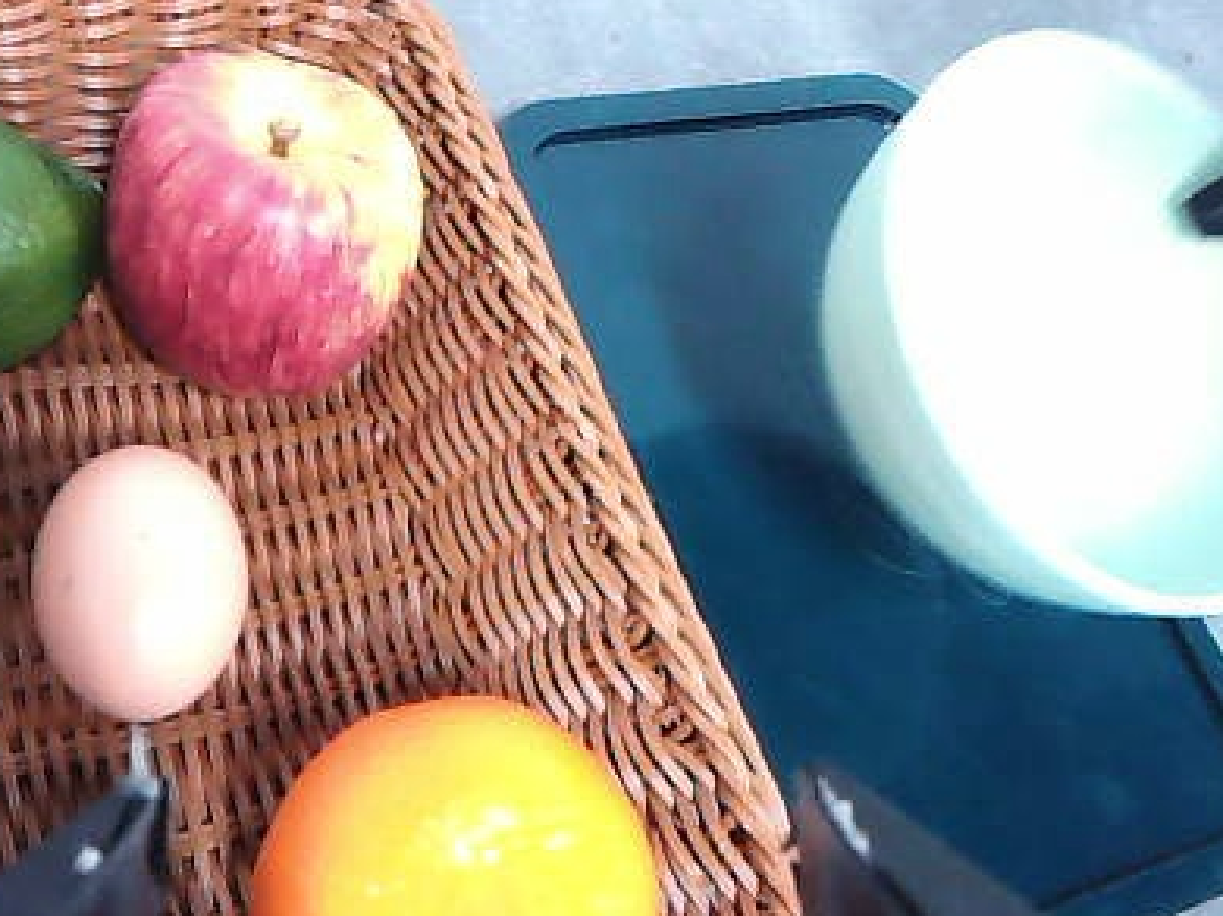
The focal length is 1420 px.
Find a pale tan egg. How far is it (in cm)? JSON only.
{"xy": [136, 575], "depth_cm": 28.2}
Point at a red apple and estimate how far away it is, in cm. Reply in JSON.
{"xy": [261, 192], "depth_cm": 29.6}
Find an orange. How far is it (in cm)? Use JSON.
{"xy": [459, 873], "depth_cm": 25.6}
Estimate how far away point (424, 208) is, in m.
0.35
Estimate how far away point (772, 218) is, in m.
0.45
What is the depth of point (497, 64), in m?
0.44
